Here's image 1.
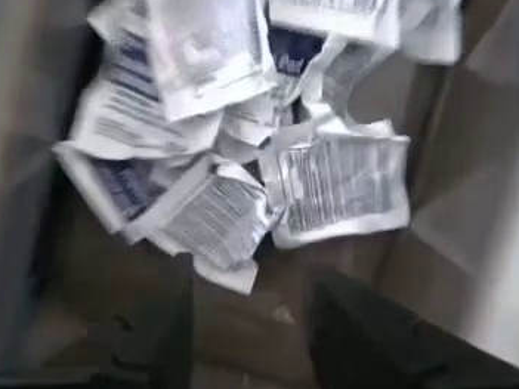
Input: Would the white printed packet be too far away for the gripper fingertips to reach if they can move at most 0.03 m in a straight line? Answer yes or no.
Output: Yes.
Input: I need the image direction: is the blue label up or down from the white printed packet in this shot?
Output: Up.
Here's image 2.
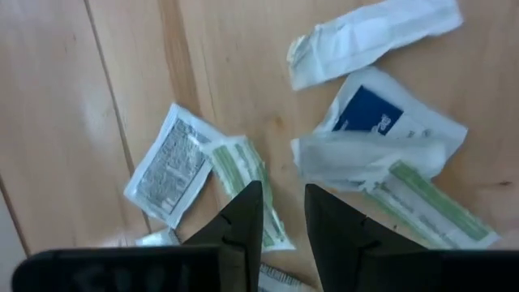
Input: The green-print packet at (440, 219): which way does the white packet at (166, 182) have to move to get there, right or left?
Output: Right.
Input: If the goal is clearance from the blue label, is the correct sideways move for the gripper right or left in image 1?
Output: Left.
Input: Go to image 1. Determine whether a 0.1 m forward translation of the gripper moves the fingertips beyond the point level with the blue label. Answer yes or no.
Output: Yes.
